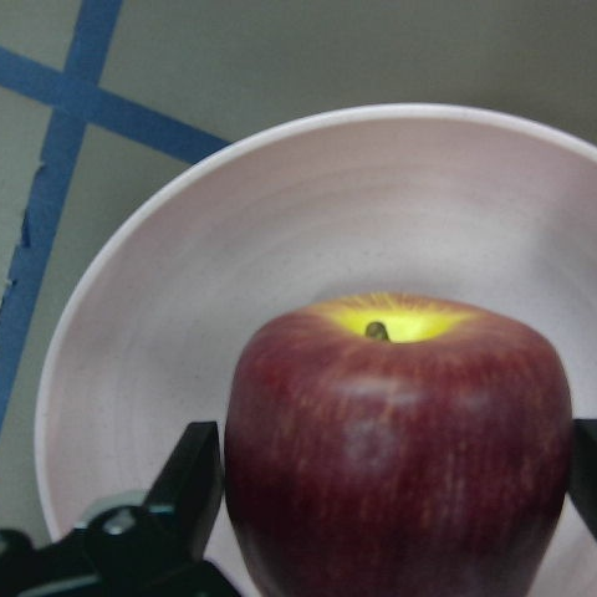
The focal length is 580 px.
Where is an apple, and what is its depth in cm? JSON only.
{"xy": [399, 425], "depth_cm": 10.2}
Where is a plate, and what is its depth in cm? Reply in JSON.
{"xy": [491, 210], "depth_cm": 15.5}
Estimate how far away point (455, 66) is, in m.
0.159
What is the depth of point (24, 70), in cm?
16.1
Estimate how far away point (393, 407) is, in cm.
10.3
